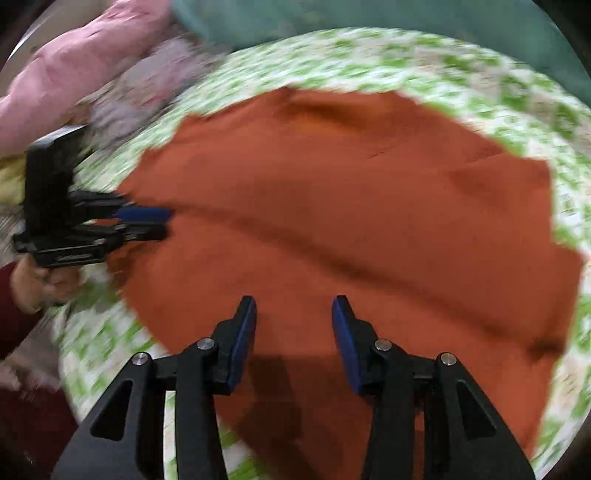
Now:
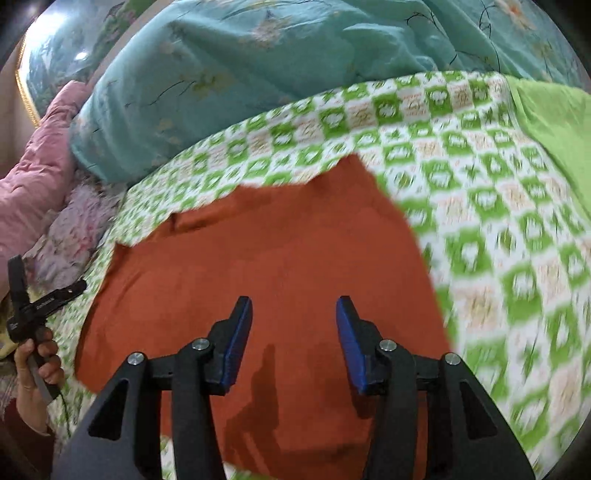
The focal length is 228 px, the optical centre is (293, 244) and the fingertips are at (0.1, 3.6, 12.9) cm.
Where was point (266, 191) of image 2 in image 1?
[425, 112]
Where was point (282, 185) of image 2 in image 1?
[445, 116]
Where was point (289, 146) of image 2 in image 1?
[463, 83]
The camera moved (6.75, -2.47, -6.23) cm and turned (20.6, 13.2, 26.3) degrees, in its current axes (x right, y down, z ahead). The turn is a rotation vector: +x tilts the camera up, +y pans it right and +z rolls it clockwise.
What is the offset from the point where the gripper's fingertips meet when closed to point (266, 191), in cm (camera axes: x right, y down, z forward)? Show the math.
In image 1: (425, 112)
Lens distortion: too large to triangulate
Depth ≈ 26.9 cm
Right of the camera ≈ -3.3 cm
Down from the camera ≈ -6.4 cm
Offset = (right, down, depth) - fingertips = (-3.3, -6.4, 26.9) - (0.1, 3.6, 12.9) = (-3.4, -10.0, 14.0) cm
If I closed now, would that point be between the fingertips? no
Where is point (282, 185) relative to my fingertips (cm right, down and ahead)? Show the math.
In image 1: (445, 116)
Lens distortion: too large to triangulate
Depth ≈ 26.8 cm
Right of the camera ≈ -1.4 cm
Down from the camera ≈ -7.1 cm
Offset = (right, down, depth) - fingertips = (-1.4, -7.1, 26.8) - (0.1, 3.6, 12.9) = (-1.5, -10.7, 13.9) cm
If I closed now, would that point be between the fingertips? no
